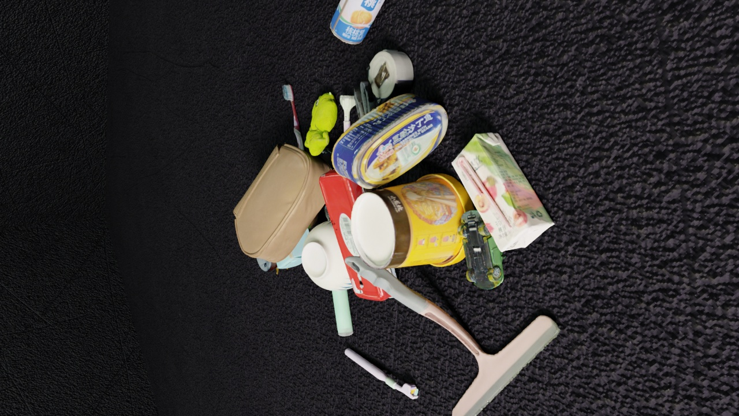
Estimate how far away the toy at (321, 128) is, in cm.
86.3
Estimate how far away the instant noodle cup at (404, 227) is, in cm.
65.1
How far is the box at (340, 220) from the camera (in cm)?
76.7
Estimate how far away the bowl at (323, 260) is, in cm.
84.6
